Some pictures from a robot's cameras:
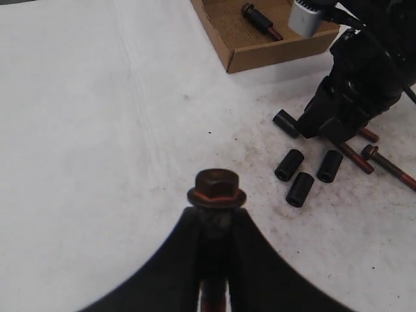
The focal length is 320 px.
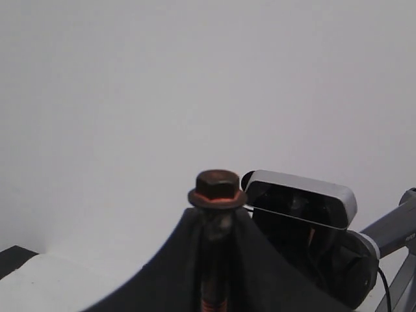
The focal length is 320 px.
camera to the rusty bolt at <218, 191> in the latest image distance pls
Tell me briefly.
Maybe 0.104 m.
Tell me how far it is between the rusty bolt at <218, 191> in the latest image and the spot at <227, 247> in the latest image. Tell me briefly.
Close to 0.019 m.
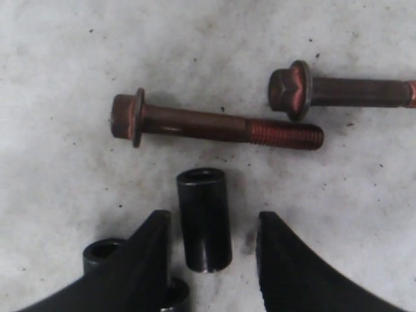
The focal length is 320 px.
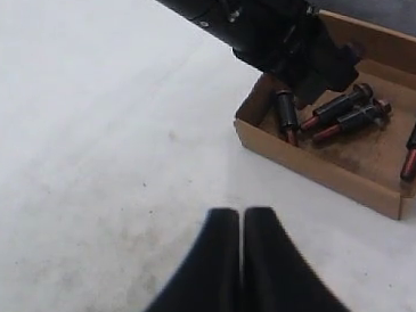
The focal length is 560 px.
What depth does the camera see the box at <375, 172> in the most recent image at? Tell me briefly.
About 0.463 m.
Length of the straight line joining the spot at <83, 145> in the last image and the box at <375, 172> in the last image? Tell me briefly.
Estimated: 0.270 m.
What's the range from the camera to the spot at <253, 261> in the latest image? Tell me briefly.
Depth: 0.095 m.
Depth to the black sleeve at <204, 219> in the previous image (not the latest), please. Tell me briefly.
I'd estimate 0.110 m.
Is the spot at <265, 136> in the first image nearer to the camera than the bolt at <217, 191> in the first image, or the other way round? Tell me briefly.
Should be the bolt at <217, 191> in the first image.
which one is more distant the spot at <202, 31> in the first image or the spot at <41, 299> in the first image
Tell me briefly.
The spot at <202, 31> in the first image, it's more distant.
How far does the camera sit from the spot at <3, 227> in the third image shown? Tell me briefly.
Depth: 0.124 m.
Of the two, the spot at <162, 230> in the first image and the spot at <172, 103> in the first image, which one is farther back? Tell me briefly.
The spot at <172, 103> in the first image is more distant.
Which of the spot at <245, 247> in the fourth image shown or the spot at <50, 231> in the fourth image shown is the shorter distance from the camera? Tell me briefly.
The spot at <245, 247> in the fourth image shown, I think.
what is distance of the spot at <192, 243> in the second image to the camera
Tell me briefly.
Its depth is about 0.089 m.
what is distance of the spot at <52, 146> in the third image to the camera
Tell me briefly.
It's roughly 0.118 m from the lens.
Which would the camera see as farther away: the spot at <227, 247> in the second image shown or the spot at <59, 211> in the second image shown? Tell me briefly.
Farther: the spot at <59, 211> in the second image shown
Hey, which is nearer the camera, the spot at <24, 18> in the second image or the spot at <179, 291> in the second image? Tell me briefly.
I'd say the spot at <179, 291> in the second image.
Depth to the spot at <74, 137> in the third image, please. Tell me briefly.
0.117 m or so.
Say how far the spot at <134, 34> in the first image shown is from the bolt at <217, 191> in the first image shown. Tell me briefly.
Close to 0.367 m.
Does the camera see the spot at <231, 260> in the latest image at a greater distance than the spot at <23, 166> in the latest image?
Nope.
